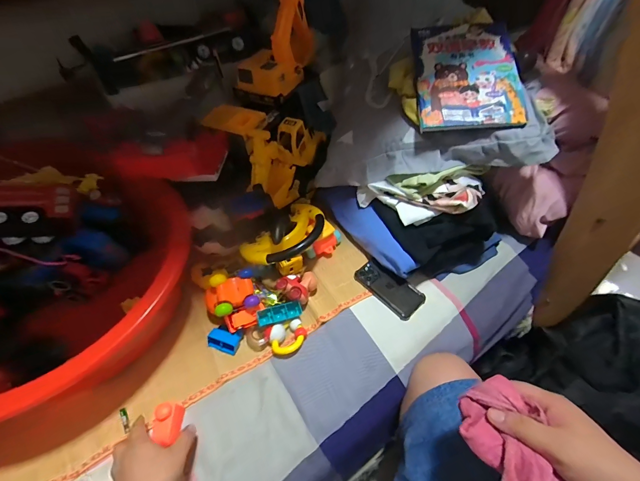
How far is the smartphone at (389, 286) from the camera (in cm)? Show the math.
Edge pixels: (364, 264), (416, 310)
Actual span across the line of sight ~ 14.6 cm
Apparent span = sqrt((416 - 364)**2 + (310 - 264)**2) = 69 px
Focal length ~ 310 px
Depth = focal length * actual span / apparent span = 310 * 14.6 / 69 = 65.6 cm
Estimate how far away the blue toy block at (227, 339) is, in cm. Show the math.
Edge pixels: (208, 334), (239, 346)
Actual span across the line of sight ~ 6.5 cm
Apparent span = sqrt((239 - 208)**2 + (346 - 334)**2) = 33 px
Depth = focal length * actual span / apparent span = 310 * 6.5 / 33 = 61.1 cm
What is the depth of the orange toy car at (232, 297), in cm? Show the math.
Edge pixels: (206, 307), (253, 283)
Actual span across the line of sight ~ 10.3 cm
Apparent span = sqrt((253 - 206)**2 + (307 - 283)**2) = 53 px
Depth = focal length * actual span / apparent span = 310 * 10.3 / 53 = 60.2 cm
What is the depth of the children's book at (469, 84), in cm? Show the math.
Edge pixels: (414, 78), (520, 78)
Actual span across the line of sight ~ 21.1 cm
Apparent span = 520 - 414 = 106 px
Depth = focal length * actual span / apparent span = 310 * 21.1 / 106 = 61.7 cm
